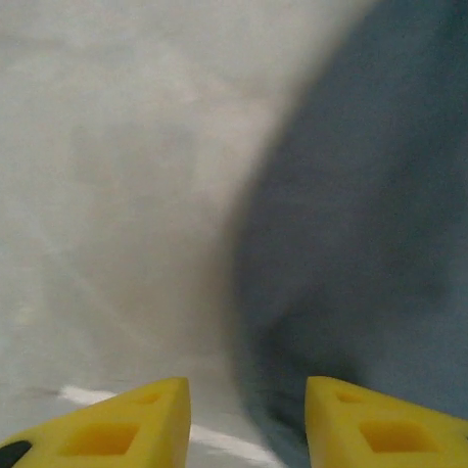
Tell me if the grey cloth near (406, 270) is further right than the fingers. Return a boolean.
True
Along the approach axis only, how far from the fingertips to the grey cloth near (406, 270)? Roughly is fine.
5cm
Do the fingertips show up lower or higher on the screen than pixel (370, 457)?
Higher
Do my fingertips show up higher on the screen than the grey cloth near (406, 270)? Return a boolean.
False
